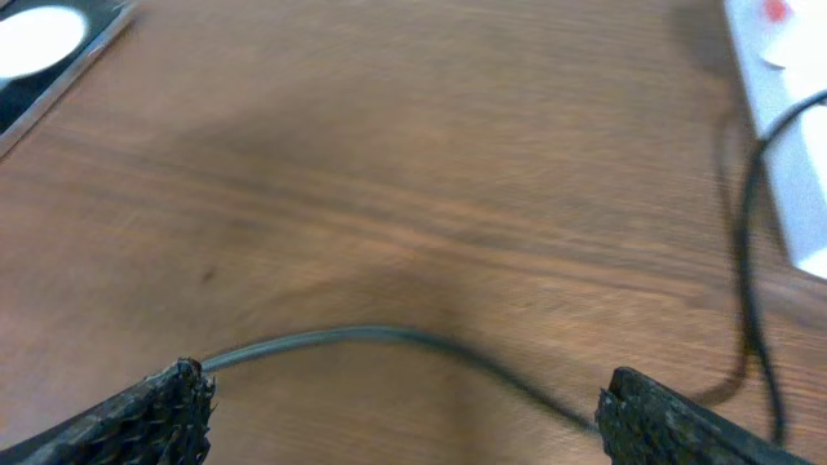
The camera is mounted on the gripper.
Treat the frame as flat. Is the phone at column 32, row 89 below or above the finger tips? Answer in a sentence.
In the frame, the phone at column 32, row 89 is above the finger tips.

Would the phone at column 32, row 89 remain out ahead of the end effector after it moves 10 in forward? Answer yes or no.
no

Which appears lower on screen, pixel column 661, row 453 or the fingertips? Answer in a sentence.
Pixel column 661, row 453 is lower in the photo.

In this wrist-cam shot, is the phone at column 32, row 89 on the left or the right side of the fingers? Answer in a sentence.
With the gripper as reference, the phone at column 32, row 89 sits to the left.

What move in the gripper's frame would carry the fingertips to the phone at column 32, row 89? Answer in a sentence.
It's 8.0 in left, 1.9 in up and 6.4 in forward in the gripper's frame.

